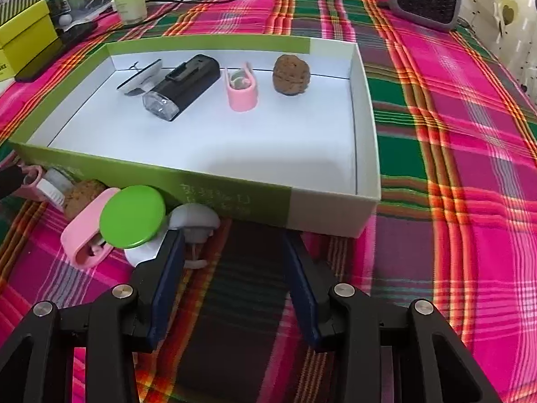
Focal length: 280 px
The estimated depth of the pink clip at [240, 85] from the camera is 19.5 centimetres.
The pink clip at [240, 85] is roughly 2.2 centimetres across.
